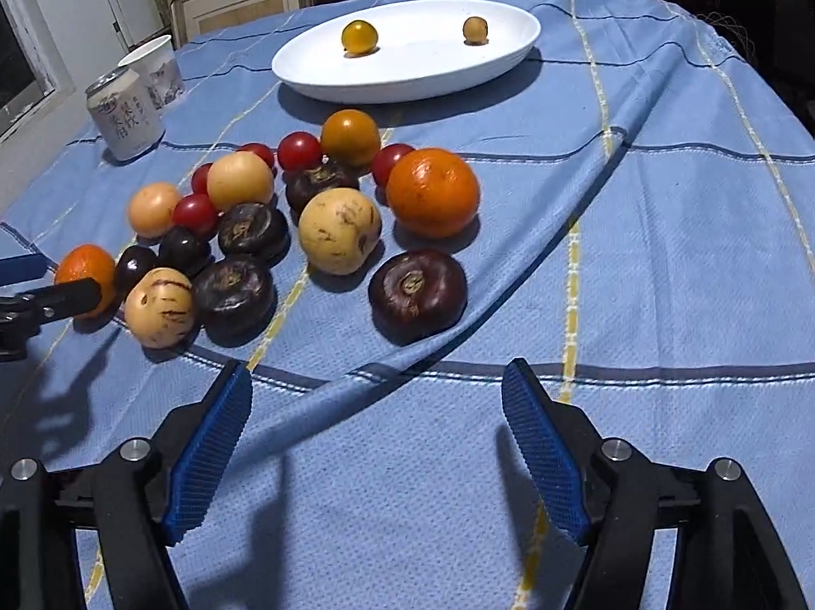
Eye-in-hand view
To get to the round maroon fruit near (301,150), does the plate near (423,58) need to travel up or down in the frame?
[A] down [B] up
[A] down

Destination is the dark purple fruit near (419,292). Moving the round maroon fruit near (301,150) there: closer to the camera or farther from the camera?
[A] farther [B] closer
[B] closer

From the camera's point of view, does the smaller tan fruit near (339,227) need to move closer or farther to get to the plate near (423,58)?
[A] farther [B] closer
[A] farther

